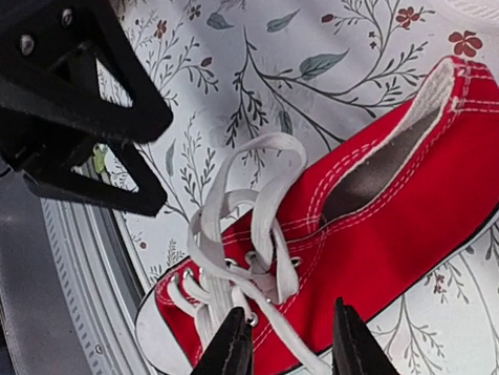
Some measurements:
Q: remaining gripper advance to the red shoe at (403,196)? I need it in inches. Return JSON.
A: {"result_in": 1.7}
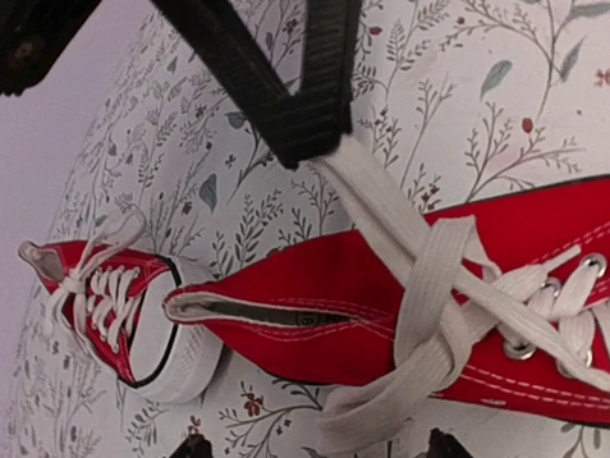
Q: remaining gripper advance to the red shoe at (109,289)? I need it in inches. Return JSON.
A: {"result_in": 5.9}
